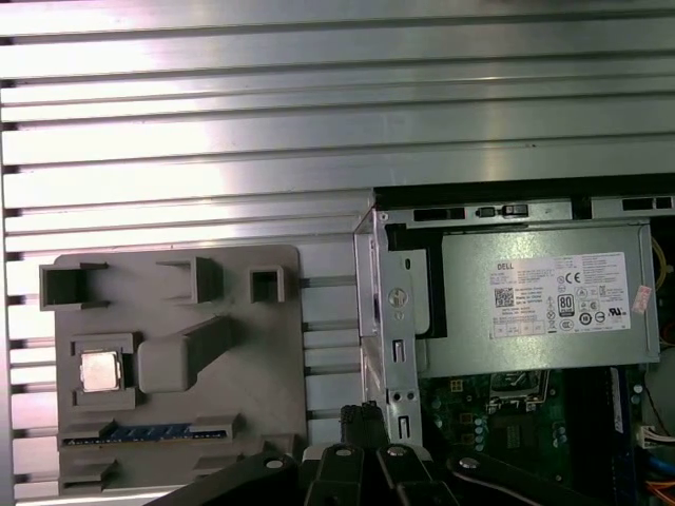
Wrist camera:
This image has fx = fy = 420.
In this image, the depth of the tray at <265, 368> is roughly 37.3 centimeters.
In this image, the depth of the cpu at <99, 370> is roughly 35.5 centimeters.
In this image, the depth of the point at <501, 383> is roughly 35.8 centimeters.
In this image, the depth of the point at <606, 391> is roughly 35.4 centimeters.
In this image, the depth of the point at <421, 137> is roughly 39.0 centimeters.
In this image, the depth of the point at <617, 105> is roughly 39.5 centimeters.
